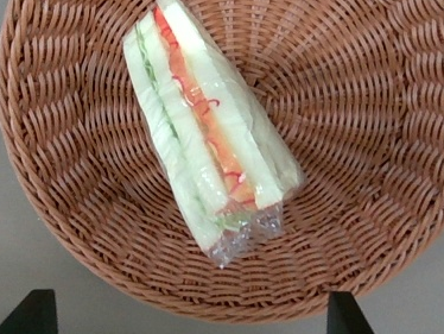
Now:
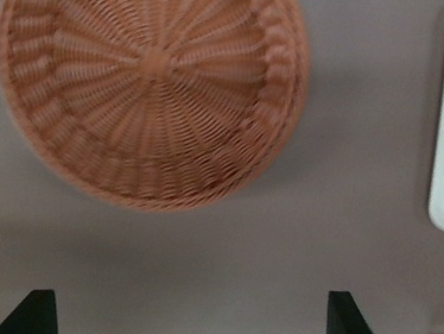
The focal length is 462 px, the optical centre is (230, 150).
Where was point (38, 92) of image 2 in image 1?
[61, 143]
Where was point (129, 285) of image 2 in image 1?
out of view
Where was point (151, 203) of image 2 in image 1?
[227, 314]
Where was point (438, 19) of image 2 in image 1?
out of view
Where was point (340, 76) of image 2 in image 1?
out of view
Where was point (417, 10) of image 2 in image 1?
out of view
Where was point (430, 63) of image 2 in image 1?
out of view
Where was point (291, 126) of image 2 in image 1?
out of view
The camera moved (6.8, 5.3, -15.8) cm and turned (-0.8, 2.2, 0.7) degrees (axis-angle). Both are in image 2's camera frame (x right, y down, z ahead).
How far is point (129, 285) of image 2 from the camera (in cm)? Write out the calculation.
Same point in image 1: out of view, so can't triangulate
Depth by eye ≈ 57.8 cm
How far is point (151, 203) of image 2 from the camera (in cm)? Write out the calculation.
Same point in image 1: (227, 314)
Lens distortion: small
Corrected for the turn = (227, 314) rotated by (0.8, -2.2, -0.7) degrees = (211, 307)
Parallax in y = 307 - 203 = 104 px
Pixels from centre = 307 - 150 = 157 px
Depth = (focal length × move down - pixels from centre × move ahead) / parallax = (462 × 5.3 - 157 × (-15.8)) / 104 = (2448.6 - (-2480.6)) / 104 = 4929.2 / 104 = 47.4 cm
